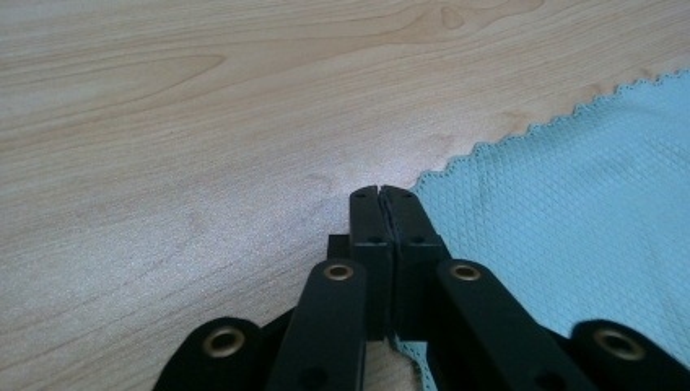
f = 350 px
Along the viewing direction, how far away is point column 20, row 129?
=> 4.4 inches.
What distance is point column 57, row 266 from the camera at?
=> 3.8 inches.
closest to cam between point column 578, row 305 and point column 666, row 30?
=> Point column 578, row 305.
